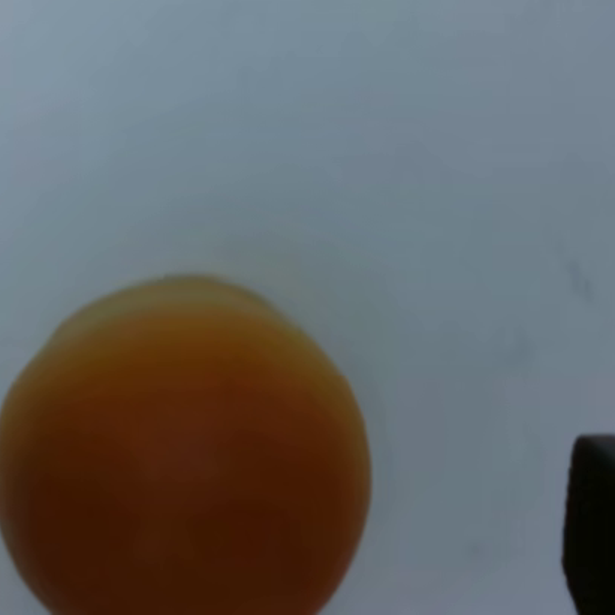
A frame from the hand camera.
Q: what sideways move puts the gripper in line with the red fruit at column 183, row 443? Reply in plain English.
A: Roughly 0.6 centimetres to the left.
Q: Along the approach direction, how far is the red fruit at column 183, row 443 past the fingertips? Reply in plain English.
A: The red fruit at column 183, row 443 is 1.2 centimetres ahead.
